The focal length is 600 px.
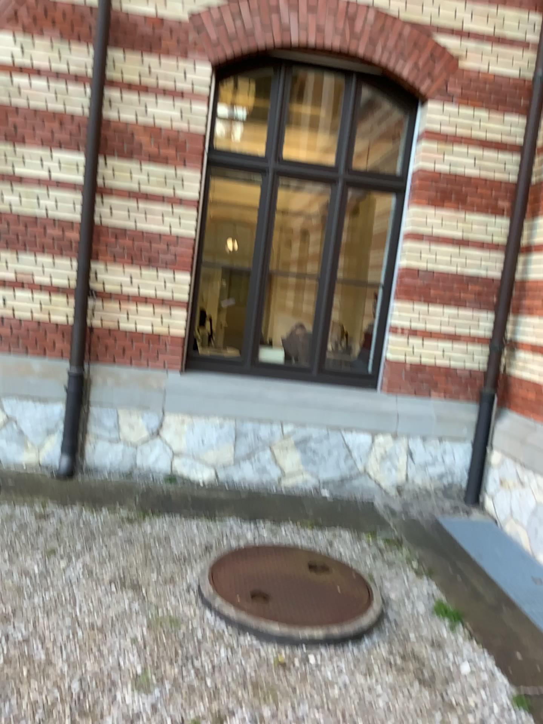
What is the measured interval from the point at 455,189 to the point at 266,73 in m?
1.78

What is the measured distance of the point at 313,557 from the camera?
344 centimetres

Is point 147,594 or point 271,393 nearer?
point 147,594

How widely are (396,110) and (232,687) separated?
14.3 feet

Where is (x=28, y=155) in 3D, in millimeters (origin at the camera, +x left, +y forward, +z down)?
(1812, 4477, -1485)

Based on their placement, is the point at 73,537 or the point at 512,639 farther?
the point at 73,537

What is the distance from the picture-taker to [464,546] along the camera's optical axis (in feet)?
13.3

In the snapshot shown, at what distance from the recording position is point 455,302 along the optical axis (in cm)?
491

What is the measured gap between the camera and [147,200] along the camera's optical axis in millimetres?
4586

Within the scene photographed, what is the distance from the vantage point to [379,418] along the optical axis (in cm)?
487

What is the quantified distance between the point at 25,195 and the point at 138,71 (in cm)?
126

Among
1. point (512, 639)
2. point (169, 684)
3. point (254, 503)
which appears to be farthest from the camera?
point (254, 503)

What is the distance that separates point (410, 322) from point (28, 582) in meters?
3.35

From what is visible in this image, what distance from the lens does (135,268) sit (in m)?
4.62

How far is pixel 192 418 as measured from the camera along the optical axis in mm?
4699

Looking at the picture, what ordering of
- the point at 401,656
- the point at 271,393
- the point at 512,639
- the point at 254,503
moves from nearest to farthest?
the point at 401,656 → the point at 512,639 → the point at 254,503 → the point at 271,393

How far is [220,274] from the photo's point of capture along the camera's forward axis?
16.3 feet

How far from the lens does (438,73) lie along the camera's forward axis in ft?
15.5

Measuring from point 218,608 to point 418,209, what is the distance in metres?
3.43

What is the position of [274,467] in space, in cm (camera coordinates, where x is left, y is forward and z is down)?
(-3, 482, 91)

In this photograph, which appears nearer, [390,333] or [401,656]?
[401,656]

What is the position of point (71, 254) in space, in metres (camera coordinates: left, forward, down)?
(1.52, 4.55, -0.76)

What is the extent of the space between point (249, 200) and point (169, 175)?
0.69m
